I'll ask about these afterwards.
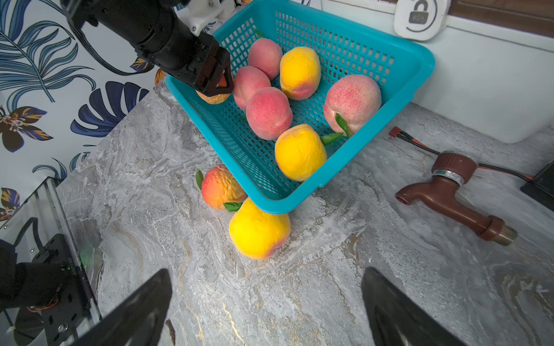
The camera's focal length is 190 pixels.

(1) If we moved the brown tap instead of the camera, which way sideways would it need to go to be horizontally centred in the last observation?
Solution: left
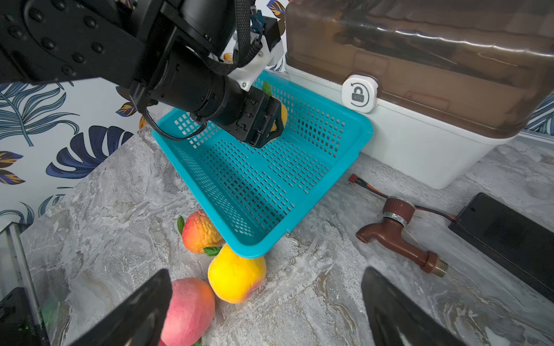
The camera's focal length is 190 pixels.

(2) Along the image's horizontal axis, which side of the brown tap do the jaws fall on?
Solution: left
